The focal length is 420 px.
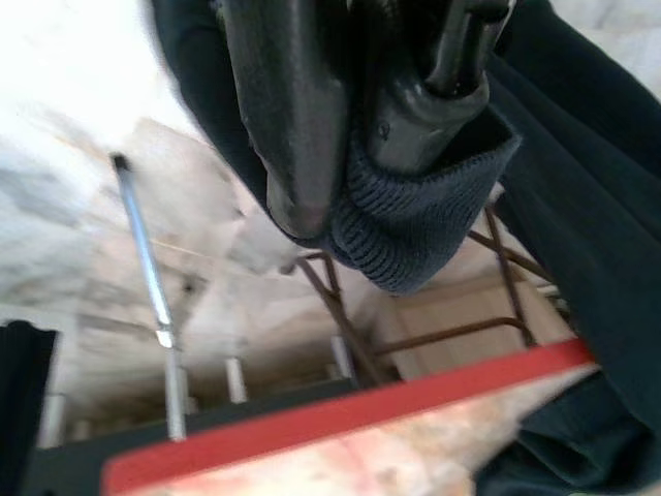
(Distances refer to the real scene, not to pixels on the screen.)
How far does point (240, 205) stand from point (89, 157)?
316 mm

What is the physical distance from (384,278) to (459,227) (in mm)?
19

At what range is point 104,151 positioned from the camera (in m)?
0.848

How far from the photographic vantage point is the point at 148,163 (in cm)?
87.7

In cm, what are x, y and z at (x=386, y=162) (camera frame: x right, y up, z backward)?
(0.8, 1.2, -6.3)

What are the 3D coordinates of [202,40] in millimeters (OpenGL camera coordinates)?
(-37, 59, -122)

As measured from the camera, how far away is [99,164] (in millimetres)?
859

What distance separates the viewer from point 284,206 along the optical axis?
0.074 meters

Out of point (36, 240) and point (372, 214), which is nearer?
point (372, 214)

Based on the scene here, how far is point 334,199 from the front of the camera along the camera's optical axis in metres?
0.074

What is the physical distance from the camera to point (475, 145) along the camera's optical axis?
69 millimetres

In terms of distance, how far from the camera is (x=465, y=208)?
75mm

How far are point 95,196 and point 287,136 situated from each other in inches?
38.13

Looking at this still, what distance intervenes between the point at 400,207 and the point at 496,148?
1.8 cm

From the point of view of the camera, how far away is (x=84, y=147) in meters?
0.835

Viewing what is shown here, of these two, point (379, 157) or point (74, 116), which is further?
point (74, 116)

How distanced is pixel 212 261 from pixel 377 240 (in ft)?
3.282

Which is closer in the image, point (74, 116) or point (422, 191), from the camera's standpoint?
point (422, 191)

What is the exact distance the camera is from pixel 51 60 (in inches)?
29.42

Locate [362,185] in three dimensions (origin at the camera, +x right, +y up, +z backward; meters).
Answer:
(0.005, 0.009, -0.068)

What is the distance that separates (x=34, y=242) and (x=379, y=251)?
105.2 centimetres
